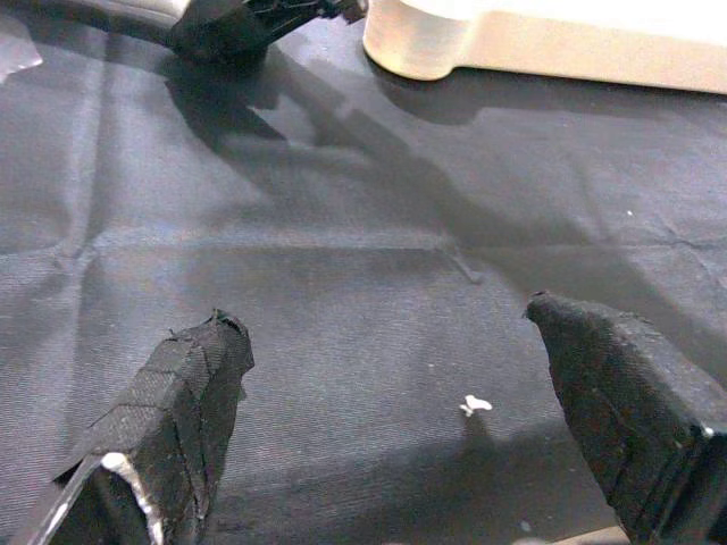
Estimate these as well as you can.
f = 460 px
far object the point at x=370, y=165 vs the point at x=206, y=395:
The point at x=370, y=165
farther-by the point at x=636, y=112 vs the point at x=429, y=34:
8cm
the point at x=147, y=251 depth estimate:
18cm
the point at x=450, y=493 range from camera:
16cm
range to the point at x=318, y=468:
15cm
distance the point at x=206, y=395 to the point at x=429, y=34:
25cm
